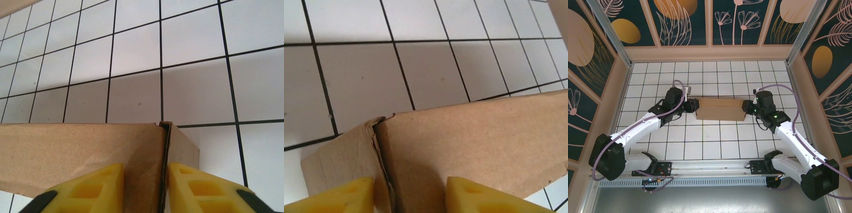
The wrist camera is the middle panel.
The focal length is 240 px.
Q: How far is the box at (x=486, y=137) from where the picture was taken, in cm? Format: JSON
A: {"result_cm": 11.7}
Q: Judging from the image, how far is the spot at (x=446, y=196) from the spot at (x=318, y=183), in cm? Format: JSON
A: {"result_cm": 12.1}
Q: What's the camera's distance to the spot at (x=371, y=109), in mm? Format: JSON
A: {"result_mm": 259}
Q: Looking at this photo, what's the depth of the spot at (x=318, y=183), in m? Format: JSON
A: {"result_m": 0.169}
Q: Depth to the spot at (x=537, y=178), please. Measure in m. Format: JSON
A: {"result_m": 0.132}
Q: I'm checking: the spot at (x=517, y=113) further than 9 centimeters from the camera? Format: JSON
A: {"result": true}
